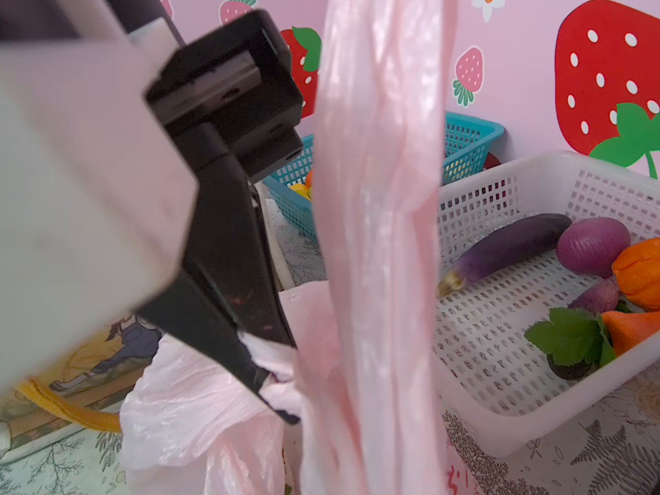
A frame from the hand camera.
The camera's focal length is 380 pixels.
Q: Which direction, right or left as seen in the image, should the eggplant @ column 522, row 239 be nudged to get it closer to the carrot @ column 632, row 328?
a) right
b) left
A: a) right
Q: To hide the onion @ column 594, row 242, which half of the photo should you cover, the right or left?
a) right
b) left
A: a) right
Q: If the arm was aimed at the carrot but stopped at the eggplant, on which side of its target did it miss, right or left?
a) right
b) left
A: b) left
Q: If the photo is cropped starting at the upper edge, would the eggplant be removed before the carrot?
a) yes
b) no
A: a) yes
